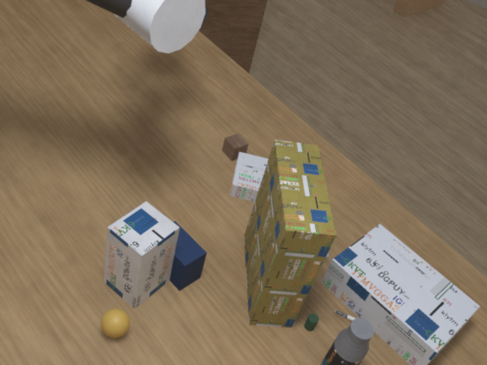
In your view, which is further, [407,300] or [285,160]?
[407,300]

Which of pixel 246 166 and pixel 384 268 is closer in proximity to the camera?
pixel 384 268

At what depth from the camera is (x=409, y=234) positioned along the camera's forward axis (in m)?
1.04

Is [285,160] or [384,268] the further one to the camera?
[384,268]

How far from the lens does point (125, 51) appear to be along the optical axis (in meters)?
1.25

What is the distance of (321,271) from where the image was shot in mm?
944

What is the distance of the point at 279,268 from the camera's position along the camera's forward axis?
0.76 m

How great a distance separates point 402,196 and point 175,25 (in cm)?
180.3

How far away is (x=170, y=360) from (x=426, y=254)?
0.48 metres

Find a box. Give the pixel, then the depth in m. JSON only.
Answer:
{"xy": [140, 253], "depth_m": 0.745}

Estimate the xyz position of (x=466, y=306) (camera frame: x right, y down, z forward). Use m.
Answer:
(0.326, 0.181, 0.874)

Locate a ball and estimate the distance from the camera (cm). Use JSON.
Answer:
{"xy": [115, 323], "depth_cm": 76.9}

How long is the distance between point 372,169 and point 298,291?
166.5 centimetres

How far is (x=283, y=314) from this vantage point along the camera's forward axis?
0.83 metres

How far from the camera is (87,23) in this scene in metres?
1.29

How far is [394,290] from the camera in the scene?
2.847ft

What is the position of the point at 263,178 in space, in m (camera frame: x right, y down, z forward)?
(0.029, -0.006, 0.858)

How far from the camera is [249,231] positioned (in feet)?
3.02

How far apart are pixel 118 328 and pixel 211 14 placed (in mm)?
1651
